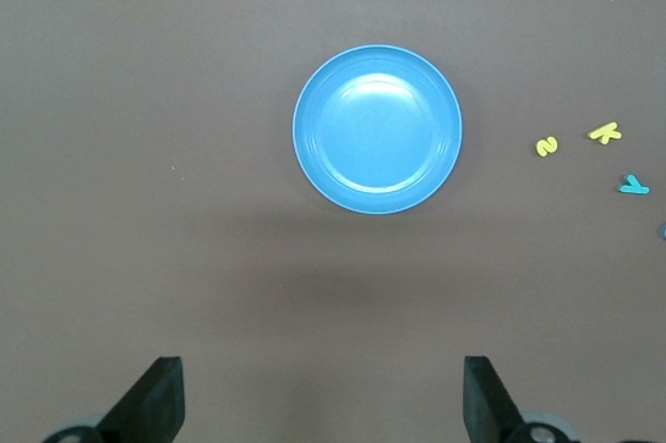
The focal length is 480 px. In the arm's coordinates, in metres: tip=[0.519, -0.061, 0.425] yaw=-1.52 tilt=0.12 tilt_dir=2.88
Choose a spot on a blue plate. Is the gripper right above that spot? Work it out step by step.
Blue plate: at (377, 132)
Going straight down, the gripper lands at: (359, 169)
Error right in the picture ≈ 0.021 m
Error up in the picture ≈ 0.044 m
Picture right, in the arm's axes = (cos(yaw), sin(yaw)) = (cos(-1.52), sin(-1.52)) = (0.051, -0.999)
Picture up, in the arm's axes = (-sin(yaw), cos(yaw)) = (0.999, 0.051)
Move = error right * picture right + error up * picture up = 0.021 * (0.051, -0.999) + 0.044 * (0.999, 0.051) = (0.045, -0.019) m
Target = tip + move = (0.519, -0.061) + (0.045, -0.019) = (0.564, -0.080) m
Length of the move = sqrt(0.045^2 + (-0.019)^2) = 0.049 m
Lined up (within 0.02 m)? 0.049 >= 0.02, so no
